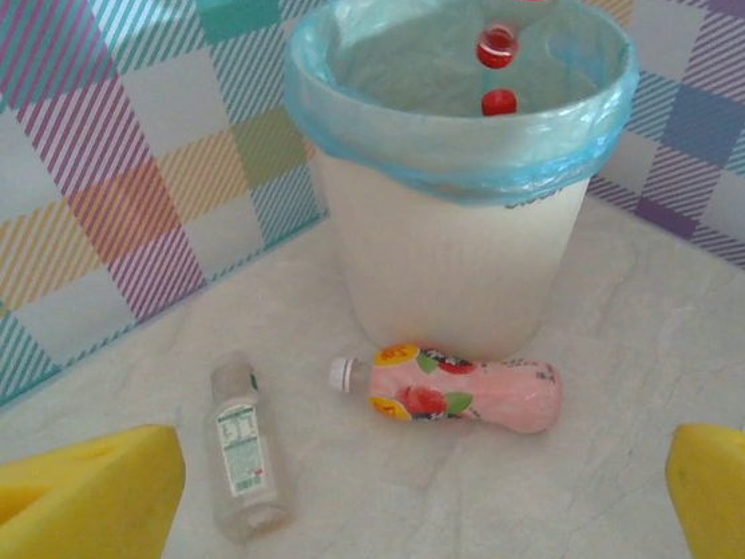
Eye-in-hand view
**right of the claw: the white label at 236,423? Reply YES or NO.**
NO

**How far must the arm move sideways so the gripper is aligned with the red cap at 500,102?**
6.8 centimetres right, approximately.

**How far do I need to slide sideways to line up with the pink bottle at 417,383?**
It comes to 0.2 centimetres left.

